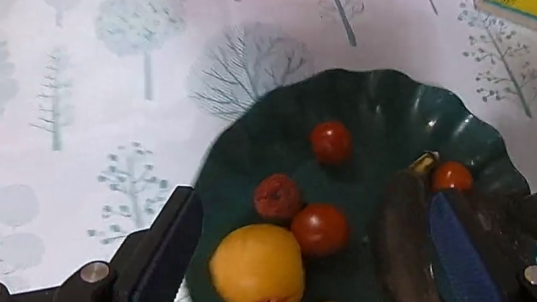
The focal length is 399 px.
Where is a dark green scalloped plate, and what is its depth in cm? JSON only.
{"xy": [469, 125], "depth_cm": 27.9}
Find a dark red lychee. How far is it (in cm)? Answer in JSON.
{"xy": [277, 197], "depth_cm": 23.7}
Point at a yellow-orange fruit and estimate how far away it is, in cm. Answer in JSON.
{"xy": [258, 267], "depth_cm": 19.5}
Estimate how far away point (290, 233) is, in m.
0.22
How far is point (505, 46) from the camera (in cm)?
34.8
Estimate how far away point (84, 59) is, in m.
0.29
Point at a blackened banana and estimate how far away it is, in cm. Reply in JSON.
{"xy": [412, 275], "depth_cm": 21.3}
